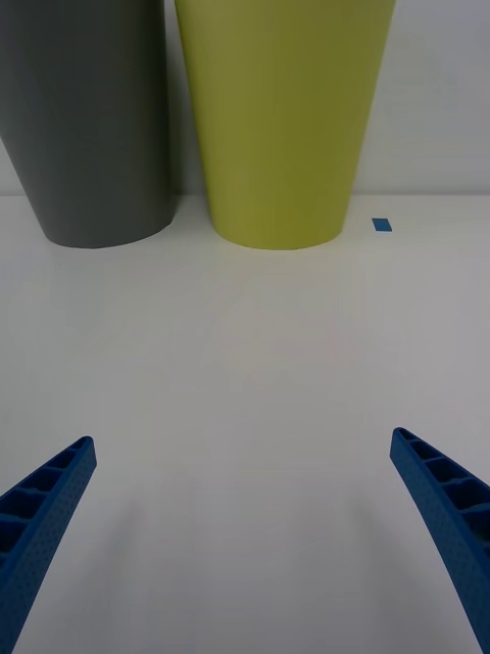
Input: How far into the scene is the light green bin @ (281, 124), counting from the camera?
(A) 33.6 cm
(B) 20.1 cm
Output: A
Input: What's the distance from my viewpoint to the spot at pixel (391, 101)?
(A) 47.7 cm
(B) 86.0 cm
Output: A
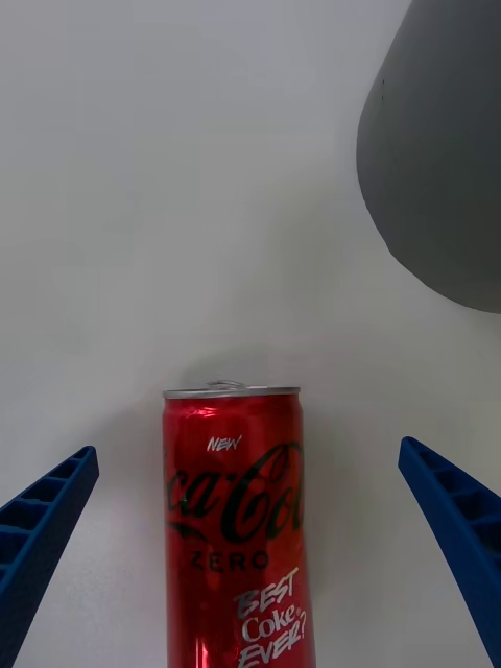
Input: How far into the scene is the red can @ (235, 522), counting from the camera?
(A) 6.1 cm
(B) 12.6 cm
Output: B
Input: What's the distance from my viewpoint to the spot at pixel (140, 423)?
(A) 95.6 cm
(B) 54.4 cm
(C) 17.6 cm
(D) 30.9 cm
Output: C
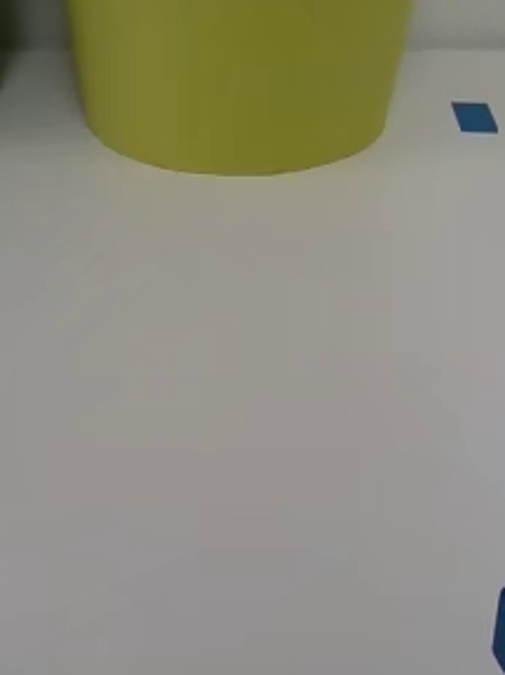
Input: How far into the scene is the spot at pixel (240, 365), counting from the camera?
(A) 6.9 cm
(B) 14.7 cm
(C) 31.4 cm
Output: C
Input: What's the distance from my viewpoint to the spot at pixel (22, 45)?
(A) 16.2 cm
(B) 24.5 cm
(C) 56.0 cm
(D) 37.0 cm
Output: C
